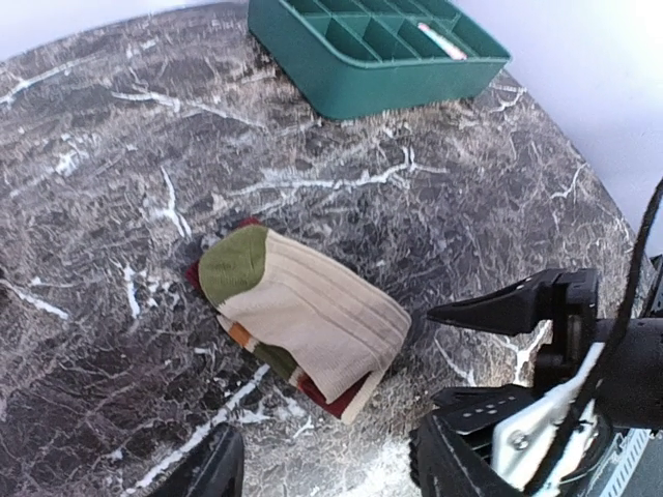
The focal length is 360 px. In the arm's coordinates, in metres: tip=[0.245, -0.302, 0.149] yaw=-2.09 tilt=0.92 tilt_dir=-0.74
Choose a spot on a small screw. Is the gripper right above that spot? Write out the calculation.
Small screw: at (515, 440)
Going straight down, the gripper lands at: (268, 425)
Error right in the image ≈ 0.064 m
Error up in the image ≈ -0.009 m
Image right, in the arm's axes = (cos(yaw), sin(yaw)) = (cos(-2.09), sin(-2.09)) = (-0.496, -0.868)
Image up, in the arm's axes = (-sin(yaw), cos(yaw)) = (0.868, -0.496)
Move = error right · image right + error up · image up = 0.064 · (-0.496, -0.868) + (-0.009) · (0.868, -0.496) = (-0.040, -0.051) m
Goal = tip + move = (0.245, -0.302) + (-0.040, -0.051) = (0.205, -0.353) m
Length of the move = √((-0.040)² + (-0.051)²) = 0.065 m
Lined up (within 0.02 m)? 0.065 ≥ 0.02, so no
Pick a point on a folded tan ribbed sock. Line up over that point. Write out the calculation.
Folded tan ribbed sock: at (300, 321)
Going straight down, the gripper lands at: (268, 425)
Error right in the image ≈ 0.018 m
Error up in the image ≈ 0.069 m
Image right, in the arm's axes = (cos(yaw), sin(yaw)) = (cos(-2.09), sin(-2.09)) = (-0.496, -0.868)
Image up, in the arm's axes = (-sin(yaw), cos(yaw)) = (0.868, -0.496)
Move = error right · image right + error up · image up = 0.018 · (-0.496, -0.868) + 0.069 · (0.868, -0.496) = (0.051, -0.050) m
Goal = tip + move = (0.245, -0.302) + (0.051, -0.050) = (0.296, -0.352) m
Length of the move = √(0.051² + (-0.050)²) = 0.071 m
Lined up before the move (within 0.02 m)? 0.071 ≥ 0.02, so no
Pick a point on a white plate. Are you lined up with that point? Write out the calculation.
White plate: at (539, 425)
Going straight down, the gripper lands at: (268, 425)
Error right in the image ≈ 0.073 m
Error up in the image ≈ -0.005 m
Image right, in the arm's axes = (cos(yaw), sin(yaw)) = (cos(-2.09), sin(-2.09)) = (-0.496, -0.868)
Image up, in the arm's axes = (-sin(yaw), cos(yaw)) = (0.868, -0.496)
Move = error right · image right + error up · image up = 0.073 · (-0.496, -0.868) + (-0.005) · (0.868, -0.496) = (-0.041, -0.061) m
Goal = tip + move = (0.245, -0.302) + (-0.041, -0.061) = (0.204, -0.363) m
Length of the move = √((-0.041)² + (-0.061)²) = 0.073 m
Lined up (within 0.02 m)? 0.073 ≥ 0.02, so no
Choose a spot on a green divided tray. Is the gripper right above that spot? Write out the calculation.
Green divided tray: at (363, 83)
Going straight down, the gripper lands at: (268, 425)
Error right in the image ≈ 0.062 m
Error up in the image ≈ 0.278 m
Image right, in the arm's axes = (cos(yaw), sin(yaw)) = (cos(-2.09), sin(-2.09)) = (-0.496, -0.868)
Image up, in the arm's axes = (-sin(yaw), cos(yaw)) = (0.868, -0.496)
Move = error right · image right + error up · image up = 0.062 · (-0.496, -0.868) + 0.278 · (0.868, -0.496) = (0.211, -0.192) m
Goal = tip + move = (0.245, -0.302) + (0.211, -0.192) = (0.456, -0.494) m
Length of the move = √(0.211² + (-0.192)²) = 0.285 m
Lined up (within 0.02 m)? 0.285 ≥ 0.02, so no
